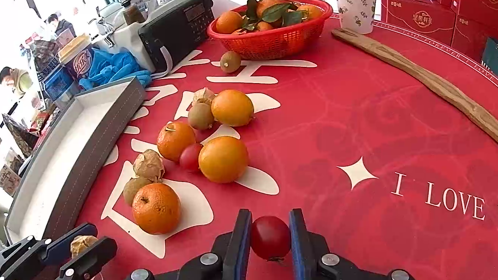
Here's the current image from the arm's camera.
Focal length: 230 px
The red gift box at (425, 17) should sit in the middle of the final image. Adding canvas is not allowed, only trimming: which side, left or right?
left
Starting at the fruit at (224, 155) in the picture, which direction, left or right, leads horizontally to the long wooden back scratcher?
right
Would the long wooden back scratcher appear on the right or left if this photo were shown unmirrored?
right
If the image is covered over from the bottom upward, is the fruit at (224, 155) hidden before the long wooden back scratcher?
yes
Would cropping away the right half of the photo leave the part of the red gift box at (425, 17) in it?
no
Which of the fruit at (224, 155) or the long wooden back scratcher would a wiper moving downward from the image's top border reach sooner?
the long wooden back scratcher
